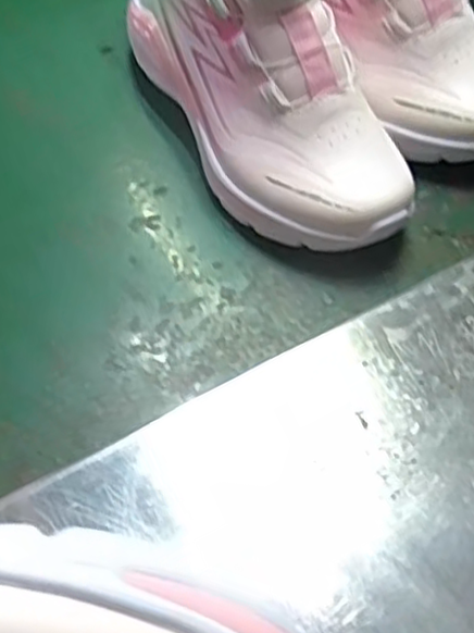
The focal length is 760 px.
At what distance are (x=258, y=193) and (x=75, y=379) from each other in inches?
5.28

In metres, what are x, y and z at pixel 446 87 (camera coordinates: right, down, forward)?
(0.114, -0.124, 0.426)

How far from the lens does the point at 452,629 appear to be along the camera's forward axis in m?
0.29

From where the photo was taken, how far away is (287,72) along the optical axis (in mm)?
386

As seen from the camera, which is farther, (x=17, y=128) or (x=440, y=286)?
(x=17, y=128)

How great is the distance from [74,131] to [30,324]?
0.14 metres

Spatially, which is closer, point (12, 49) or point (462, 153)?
point (462, 153)

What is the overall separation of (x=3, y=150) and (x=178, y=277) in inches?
5.41

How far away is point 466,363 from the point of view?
1.161 feet

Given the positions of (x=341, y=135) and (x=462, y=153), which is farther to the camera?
(x=462, y=153)

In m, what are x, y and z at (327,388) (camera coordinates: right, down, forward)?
(0.041, 0.033, 0.342)

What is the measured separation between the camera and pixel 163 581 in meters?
0.15

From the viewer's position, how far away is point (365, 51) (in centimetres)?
43.6

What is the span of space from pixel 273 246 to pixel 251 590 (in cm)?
19.2

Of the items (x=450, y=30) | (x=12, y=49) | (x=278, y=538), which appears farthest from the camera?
(x=12, y=49)

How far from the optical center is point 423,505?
0.32m

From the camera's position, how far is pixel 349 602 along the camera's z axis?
0.29 m

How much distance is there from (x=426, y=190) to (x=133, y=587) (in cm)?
34.3

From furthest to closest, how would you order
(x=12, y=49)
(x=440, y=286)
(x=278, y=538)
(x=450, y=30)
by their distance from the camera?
(x=12, y=49)
(x=450, y=30)
(x=440, y=286)
(x=278, y=538)

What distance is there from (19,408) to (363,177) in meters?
0.20

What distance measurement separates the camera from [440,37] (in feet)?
1.40

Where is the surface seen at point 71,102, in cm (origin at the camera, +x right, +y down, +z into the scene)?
(-10.1, -13.0, 46.9)

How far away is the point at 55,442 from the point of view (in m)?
0.35
